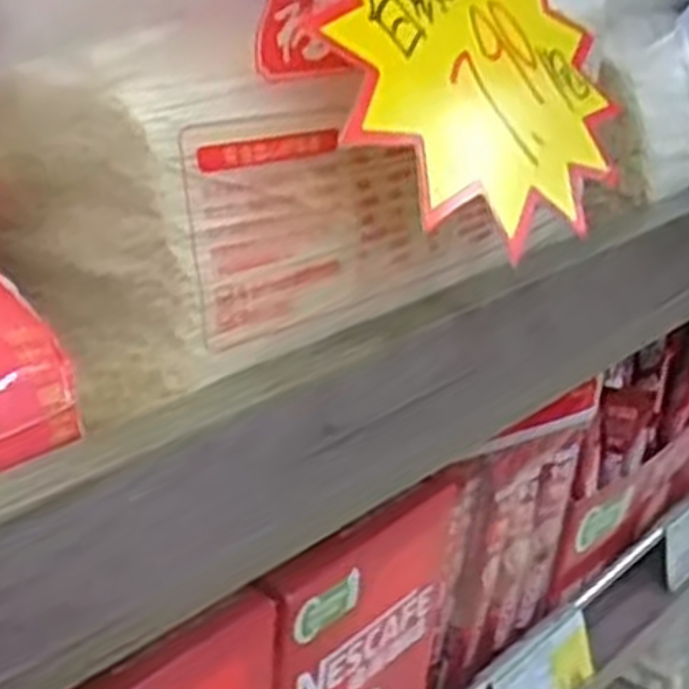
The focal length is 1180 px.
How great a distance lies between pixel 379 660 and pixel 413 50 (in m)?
0.226

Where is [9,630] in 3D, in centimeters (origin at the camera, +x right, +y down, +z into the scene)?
(-7.3, 6.2, 25.0)

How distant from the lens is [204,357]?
0.987ft

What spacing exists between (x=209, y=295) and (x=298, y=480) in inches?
2.51

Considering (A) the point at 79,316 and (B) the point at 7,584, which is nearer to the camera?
(B) the point at 7,584

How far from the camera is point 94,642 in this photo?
0.903ft

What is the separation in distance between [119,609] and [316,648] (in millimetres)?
131

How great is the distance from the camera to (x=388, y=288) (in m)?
0.358

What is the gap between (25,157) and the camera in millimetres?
299

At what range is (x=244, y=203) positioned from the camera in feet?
1.000

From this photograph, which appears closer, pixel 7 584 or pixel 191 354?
pixel 7 584

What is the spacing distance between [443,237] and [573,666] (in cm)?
29.4

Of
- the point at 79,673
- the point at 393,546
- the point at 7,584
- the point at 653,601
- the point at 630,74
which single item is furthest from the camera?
the point at 653,601

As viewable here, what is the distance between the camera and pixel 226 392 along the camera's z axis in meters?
0.303

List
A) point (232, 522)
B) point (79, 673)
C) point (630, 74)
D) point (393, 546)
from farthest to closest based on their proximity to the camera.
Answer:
point (630, 74) → point (393, 546) → point (232, 522) → point (79, 673)

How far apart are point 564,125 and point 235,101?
0.397 ft

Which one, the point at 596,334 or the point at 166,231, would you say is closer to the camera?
the point at 166,231

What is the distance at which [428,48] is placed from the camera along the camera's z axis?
337 mm

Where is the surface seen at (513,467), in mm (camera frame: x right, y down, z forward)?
(73, 54, 512)

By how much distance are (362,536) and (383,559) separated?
0.027m

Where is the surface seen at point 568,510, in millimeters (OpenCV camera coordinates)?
(107, 80, 567)

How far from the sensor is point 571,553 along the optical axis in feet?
1.917

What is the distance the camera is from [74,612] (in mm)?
265
